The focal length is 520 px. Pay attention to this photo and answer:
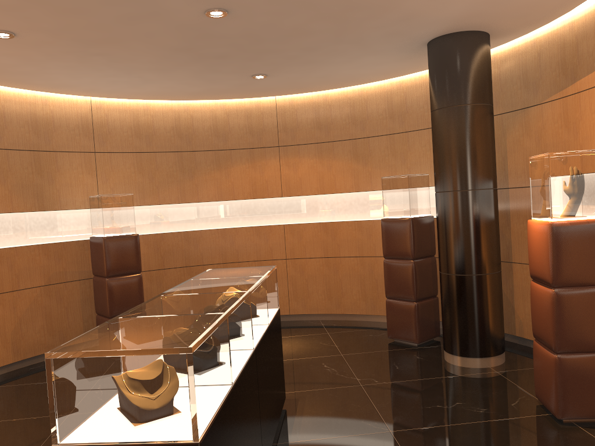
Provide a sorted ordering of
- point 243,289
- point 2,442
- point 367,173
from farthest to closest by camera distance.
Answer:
point 367,173
point 2,442
point 243,289

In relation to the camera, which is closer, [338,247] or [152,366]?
[152,366]

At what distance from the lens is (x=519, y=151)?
5554 mm

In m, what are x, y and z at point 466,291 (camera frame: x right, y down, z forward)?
(1.68, 0.68, 5.12)

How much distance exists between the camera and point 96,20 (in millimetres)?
4117

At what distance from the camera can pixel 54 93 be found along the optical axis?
641cm

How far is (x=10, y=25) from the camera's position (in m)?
4.11

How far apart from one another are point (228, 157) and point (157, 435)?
585cm

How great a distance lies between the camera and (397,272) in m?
6.09

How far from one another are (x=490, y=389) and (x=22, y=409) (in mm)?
4268

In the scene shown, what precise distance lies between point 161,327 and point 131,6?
2.67 meters

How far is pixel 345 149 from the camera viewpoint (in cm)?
731

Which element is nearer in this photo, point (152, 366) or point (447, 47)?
point (152, 366)

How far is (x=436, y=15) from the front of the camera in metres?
4.50

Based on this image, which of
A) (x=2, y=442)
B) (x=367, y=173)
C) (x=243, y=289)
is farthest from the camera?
(x=367, y=173)

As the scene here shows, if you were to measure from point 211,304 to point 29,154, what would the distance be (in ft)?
15.0

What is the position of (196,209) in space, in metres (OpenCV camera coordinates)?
(-1.48, -0.19, 7.50)

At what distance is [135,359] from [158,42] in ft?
11.7

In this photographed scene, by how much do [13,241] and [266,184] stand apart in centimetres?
337

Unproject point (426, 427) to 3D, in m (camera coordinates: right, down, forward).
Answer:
(0.98, 1.54, 3.89)

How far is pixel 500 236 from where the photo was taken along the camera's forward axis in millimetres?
5886

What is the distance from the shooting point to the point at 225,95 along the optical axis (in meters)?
7.17

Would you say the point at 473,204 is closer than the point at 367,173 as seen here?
Yes
